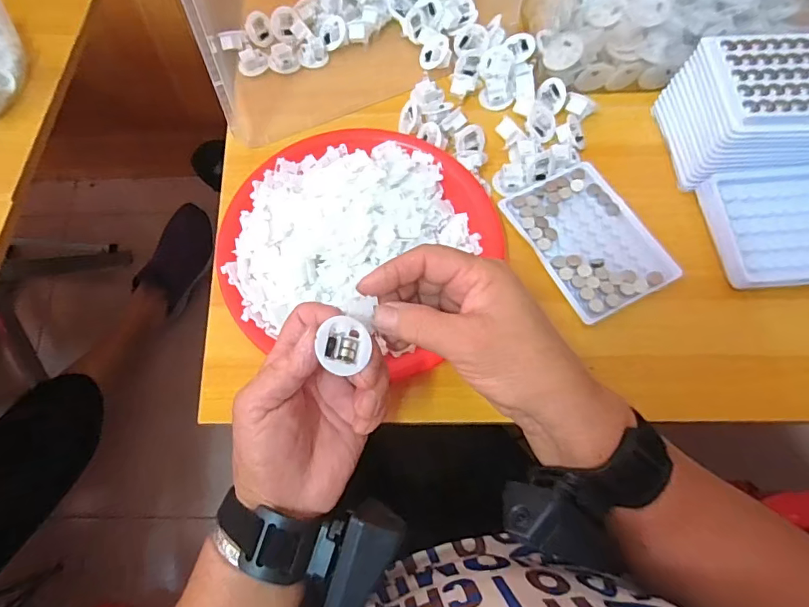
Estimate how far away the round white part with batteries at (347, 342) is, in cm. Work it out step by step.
Edge pixels: (343, 314), (343, 377)
Actual size ~ 3.5 cm
Size in pixels = 377 - 314 = 63 px
Focal length ~ 480 px
Depth = focal length * actual size / size in pixels = 480 * 3.5 / 63 = 26.7 cm
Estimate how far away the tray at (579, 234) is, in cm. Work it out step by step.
Edge pixels: (546, 179), (636, 302)
Actual size ~ 12.8 cm
Size in pixels = sqrt((636 - 546)**2 + (302 - 179)**2) = 152 px
Depth = focal length * actual size / size in pixels = 480 * 12.8 / 152 = 40.4 cm
